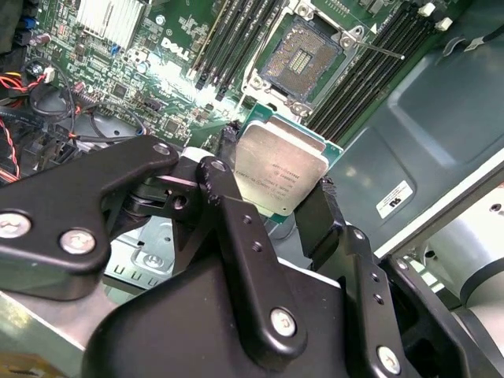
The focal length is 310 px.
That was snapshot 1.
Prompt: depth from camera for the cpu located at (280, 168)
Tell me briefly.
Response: About 5.7 inches.

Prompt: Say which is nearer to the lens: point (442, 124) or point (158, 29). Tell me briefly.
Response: Point (442, 124) is nearer the lens.

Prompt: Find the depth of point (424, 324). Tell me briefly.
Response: It's roughly 3.9 inches from the lens.

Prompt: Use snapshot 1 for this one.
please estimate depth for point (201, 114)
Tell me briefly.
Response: Maybe 12.3 inches.

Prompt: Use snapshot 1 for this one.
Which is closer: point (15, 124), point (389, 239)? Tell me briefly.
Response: It looks like point (389, 239) is nearer.

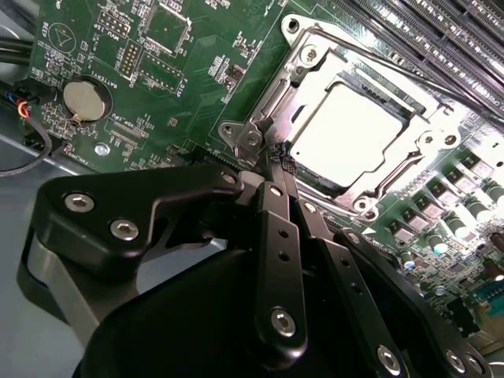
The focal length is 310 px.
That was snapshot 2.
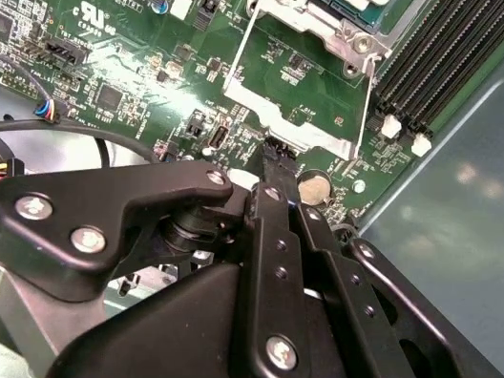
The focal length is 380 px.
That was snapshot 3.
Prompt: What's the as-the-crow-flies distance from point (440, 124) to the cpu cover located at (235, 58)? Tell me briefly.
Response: About 4.6 inches, straight-line.

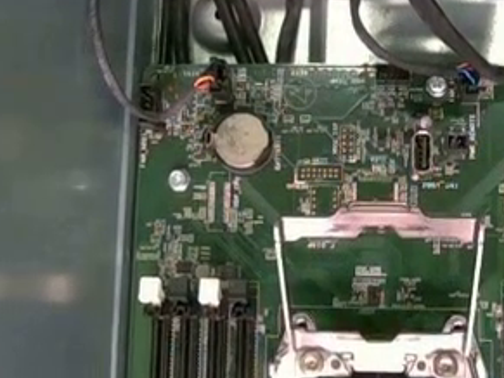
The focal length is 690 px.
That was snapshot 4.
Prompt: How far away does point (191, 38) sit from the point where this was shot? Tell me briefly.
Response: Around 11.2 inches.

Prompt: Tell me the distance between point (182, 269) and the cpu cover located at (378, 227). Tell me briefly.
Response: Approximately 2.9 inches.

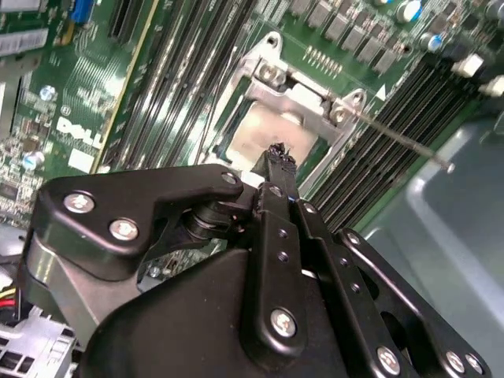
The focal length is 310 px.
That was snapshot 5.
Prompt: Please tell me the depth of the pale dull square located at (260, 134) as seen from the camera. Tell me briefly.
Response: About 6.9 inches from the camera.

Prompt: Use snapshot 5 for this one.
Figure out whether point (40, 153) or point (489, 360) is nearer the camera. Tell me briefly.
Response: The closer one is point (489, 360).

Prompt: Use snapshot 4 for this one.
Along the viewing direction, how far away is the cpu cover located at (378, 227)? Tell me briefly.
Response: I'd estimate 9.4 inches.

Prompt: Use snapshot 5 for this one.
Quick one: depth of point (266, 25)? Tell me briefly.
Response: Roughly 6.0 inches from the viewpoint.

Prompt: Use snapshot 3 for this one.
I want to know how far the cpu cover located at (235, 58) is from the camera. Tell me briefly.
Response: That's 7.3 inches.

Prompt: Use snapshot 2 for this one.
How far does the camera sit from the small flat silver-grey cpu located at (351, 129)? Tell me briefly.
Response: About 5.7 inches from the camera.

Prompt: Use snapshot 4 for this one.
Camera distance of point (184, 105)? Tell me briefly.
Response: Looks like 10.4 inches.

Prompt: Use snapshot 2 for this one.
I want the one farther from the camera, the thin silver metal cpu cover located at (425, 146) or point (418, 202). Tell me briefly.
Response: It would be point (418, 202).

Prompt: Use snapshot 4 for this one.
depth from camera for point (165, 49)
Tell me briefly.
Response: That's 11.0 inches.

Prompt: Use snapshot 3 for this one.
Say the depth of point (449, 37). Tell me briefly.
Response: Its depth is about 7.2 inches.

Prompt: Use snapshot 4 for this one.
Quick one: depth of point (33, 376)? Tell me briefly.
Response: The depth is 7.8 inches.

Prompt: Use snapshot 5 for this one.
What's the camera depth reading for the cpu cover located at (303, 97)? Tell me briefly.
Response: The camera is 6.5 inches from the cpu cover located at (303, 97).

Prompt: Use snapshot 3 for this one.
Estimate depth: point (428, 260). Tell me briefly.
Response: Close to 7.1 inches.

